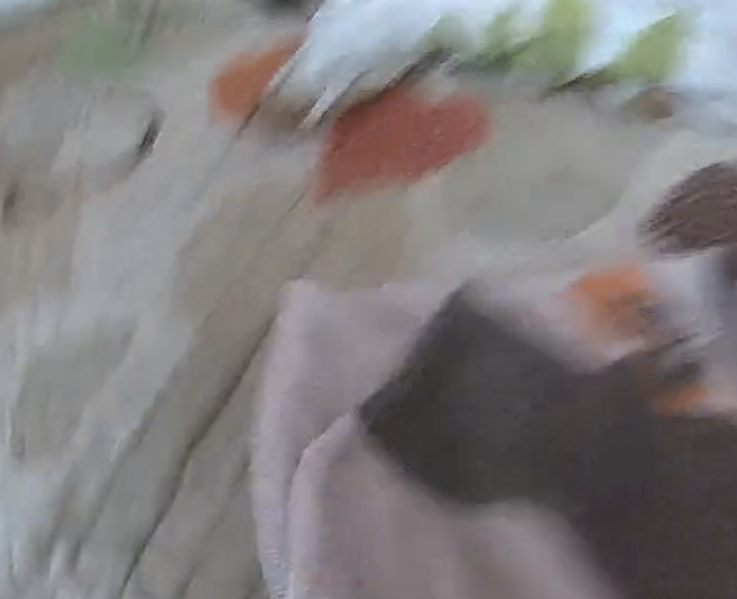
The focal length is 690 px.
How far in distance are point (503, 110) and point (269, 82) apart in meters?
0.143

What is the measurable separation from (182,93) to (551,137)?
235 mm

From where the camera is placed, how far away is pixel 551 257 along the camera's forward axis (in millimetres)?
253

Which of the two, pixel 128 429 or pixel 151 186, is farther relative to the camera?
pixel 151 186

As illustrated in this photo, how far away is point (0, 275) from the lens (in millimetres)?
324

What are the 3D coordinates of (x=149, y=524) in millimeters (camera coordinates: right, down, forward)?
(-71, 70, 205)

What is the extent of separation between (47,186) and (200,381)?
21.1 cm

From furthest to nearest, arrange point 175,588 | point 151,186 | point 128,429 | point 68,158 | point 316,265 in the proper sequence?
1. point 68,158
2. point 151,186
3. point 316,265
4. point 128,429
5. point 175,588

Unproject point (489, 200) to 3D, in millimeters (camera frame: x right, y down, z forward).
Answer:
(50, -44, 288)

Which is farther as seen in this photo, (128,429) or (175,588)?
(128,429)

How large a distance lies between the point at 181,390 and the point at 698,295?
18.8 centimetres

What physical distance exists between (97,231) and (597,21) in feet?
0.891

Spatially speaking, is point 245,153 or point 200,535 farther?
point 245,153

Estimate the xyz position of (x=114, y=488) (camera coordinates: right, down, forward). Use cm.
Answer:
(-8.7, 6.1, 21.6)

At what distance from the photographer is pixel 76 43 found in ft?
1.676

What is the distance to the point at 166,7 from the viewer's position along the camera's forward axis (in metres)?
0.545

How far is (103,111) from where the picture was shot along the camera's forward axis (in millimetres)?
433

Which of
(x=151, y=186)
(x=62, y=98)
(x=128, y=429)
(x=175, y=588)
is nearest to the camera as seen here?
(x=175, y=588)

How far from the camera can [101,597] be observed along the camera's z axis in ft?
0.615

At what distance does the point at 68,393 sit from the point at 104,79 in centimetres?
31.7

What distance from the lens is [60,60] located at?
1.639 ft

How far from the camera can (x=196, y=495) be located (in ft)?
0.694

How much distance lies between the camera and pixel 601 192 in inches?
11.02
